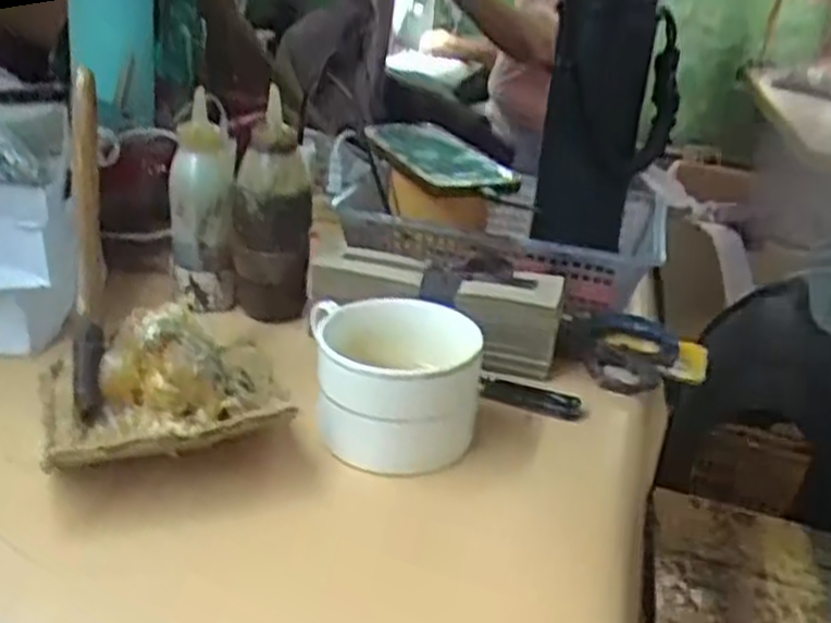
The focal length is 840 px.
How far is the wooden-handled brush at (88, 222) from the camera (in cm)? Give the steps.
Opposite edges: (90, 69), (88, 423)
Actual span across the view ≈ 17.1 cm
Span in pixels = √((90 - 88)² + (423 - 69)²) = 354 px
Depth = focal length × actual span / span in pixels = 840 × 17.1 / 354 = 40.6 cm
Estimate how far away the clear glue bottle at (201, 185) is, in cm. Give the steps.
Opposite edges: (203, 86), (201, 305)
Actual span across the view ≈ 14.3 cm
Span in pixels = √((203 - 201)² + (305 - 86)²) = 219 px
Depth = focal length × actual span / span in pixels = 840 × 14.3 / 219 = 54.8 cm
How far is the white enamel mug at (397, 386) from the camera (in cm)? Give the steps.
Opposite edges: (396, 298), (396, 475)
Actual span across the view ≈ 9.5 cm
Span in pixels = 475 - 298 = 177 px
Depth = focal length × actual span / span in pixels = 840 × 9.5 / 177 = 45.1 cm
